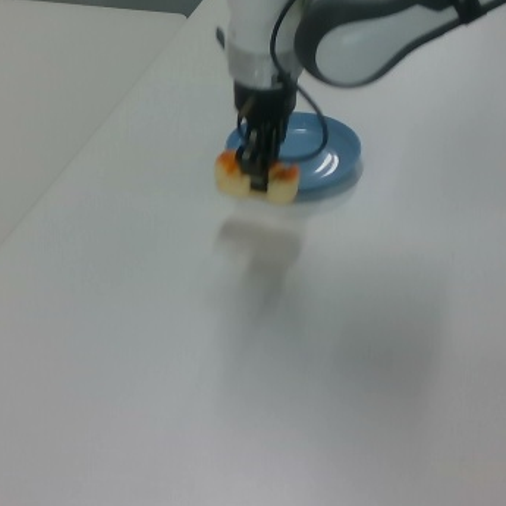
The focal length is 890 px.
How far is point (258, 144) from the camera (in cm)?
105.2
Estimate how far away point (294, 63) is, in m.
0.982
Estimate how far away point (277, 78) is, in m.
0.984
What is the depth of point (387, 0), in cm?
82.7
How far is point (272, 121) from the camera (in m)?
1.032
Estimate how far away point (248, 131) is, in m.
1.048
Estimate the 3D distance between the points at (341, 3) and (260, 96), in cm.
18.9
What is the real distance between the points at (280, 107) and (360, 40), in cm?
19.5
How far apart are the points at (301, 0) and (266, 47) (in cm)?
6.1
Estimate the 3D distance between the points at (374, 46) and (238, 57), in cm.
18.3
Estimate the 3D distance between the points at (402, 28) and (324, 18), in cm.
7.2
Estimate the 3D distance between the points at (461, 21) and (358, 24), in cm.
9.5
